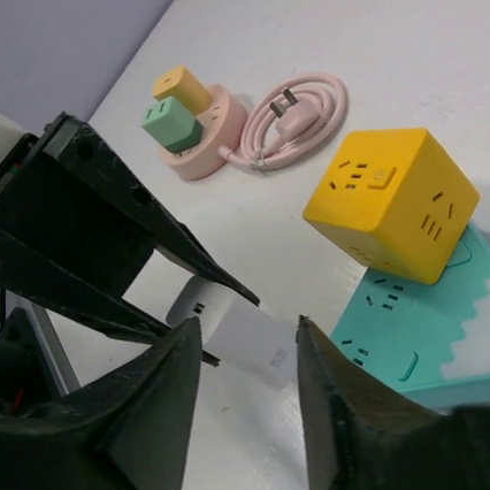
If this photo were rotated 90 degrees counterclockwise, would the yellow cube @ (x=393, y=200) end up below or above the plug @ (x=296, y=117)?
above
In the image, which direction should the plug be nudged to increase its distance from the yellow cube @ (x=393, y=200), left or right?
left
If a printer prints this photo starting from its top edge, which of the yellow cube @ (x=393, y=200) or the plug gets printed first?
the plug
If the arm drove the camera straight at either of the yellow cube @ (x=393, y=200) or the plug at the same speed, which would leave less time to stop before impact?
the yellow cube
